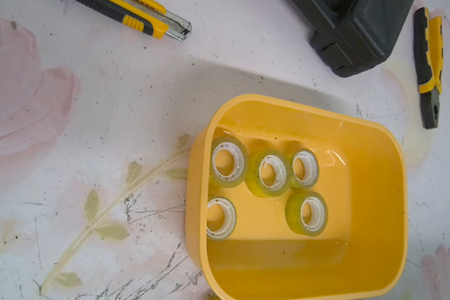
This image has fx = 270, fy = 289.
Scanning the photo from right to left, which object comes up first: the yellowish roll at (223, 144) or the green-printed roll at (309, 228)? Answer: the green-printed roll
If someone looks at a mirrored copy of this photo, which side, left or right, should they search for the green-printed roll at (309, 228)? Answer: left
